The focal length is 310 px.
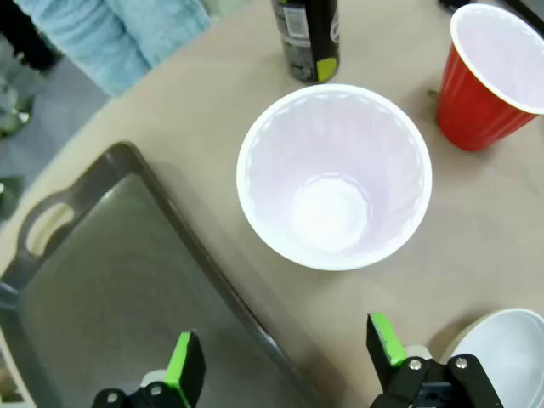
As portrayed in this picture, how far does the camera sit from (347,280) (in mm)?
231

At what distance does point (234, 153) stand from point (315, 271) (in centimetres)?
12.2

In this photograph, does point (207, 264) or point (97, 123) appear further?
point (97, 123)

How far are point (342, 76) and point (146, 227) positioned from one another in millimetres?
229

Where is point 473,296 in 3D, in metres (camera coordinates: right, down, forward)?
(0.167, 0.072, 0.210)

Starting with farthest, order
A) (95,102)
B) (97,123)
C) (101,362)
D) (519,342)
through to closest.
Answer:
(95,102) > (97,123) > (101,362) > (519,342)

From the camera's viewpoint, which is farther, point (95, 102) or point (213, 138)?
point (95, 102)

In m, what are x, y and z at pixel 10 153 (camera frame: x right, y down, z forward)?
(-1.459, -0.309, 1.255)

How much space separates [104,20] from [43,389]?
500 millimetres

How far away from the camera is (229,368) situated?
0.759ft

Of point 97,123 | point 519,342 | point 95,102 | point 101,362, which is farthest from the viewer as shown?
point 95,102

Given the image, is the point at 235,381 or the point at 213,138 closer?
the point at 235,381

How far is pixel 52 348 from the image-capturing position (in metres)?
0.259

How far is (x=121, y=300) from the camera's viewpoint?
10.11 inches

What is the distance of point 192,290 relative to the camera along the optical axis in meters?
0.249

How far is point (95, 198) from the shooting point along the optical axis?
0.277 meters

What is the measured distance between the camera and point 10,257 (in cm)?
29.2

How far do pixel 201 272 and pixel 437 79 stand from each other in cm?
28.2

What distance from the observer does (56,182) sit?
0.974ft

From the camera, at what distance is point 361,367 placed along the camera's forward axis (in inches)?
8.48

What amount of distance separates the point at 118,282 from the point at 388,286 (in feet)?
0.782

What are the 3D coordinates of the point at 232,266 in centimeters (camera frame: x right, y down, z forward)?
(-3.2, 4.7, 24.8)

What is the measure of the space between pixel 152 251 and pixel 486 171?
309mm
